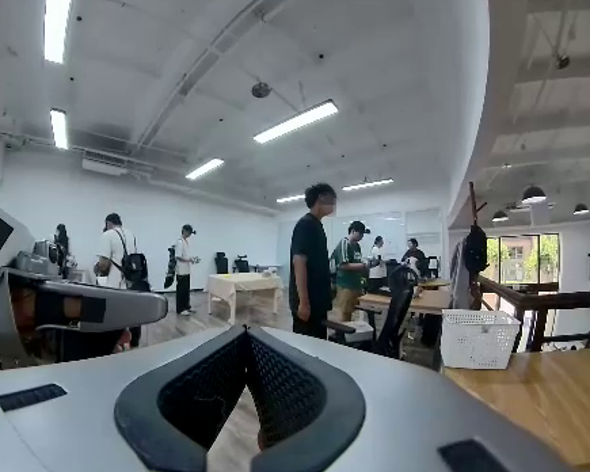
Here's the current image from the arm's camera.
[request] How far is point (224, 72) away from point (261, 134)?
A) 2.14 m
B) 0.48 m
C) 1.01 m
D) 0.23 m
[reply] C
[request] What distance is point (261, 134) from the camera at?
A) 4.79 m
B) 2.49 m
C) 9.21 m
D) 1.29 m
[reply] B
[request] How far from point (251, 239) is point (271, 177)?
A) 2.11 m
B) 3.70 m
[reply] A
